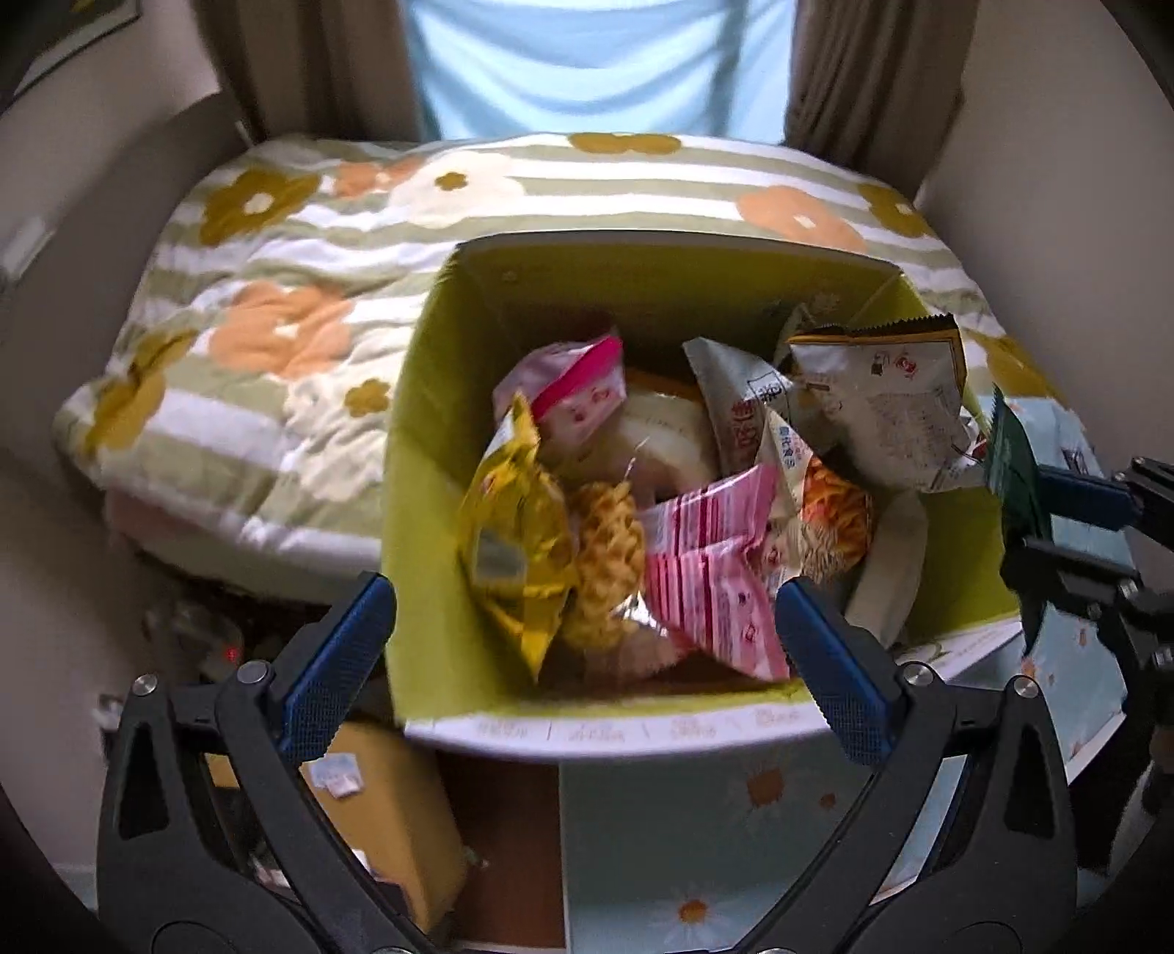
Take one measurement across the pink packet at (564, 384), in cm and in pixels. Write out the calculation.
Actual size ~ 5.2 cm
Edge pixels: (531, 352), (602, 422)
Size in pixels = sqrt((602 - 531)**2 + (422 - 352)**2) = 100 px
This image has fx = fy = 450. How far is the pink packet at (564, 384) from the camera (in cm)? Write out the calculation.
Distance from the camera = focal length * actual size / size in pixels = 450 * 5.2 / 100 = 23.4 cm
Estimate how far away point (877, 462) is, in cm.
20.6
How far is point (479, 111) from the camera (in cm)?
99.9
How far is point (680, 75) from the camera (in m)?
0.944
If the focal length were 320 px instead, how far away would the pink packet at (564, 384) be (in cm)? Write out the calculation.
Distance from the camera = focal length * actual size / size in pixels = 320 * 5.2 / 100 = 16.6 cm
